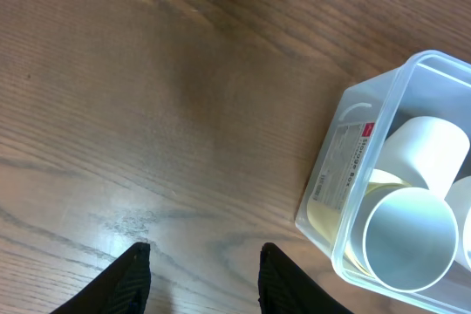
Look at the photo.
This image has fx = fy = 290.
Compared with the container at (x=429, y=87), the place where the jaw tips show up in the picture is lower.
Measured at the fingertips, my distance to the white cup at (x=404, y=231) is 20.5cm.
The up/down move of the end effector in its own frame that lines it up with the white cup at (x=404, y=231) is 7.5cm down.
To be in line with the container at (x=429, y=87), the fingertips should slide 19.3cm right.
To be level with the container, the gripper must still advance 16.7cm.
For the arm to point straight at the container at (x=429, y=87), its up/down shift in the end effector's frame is 2.3cm up.
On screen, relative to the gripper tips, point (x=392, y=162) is higher.
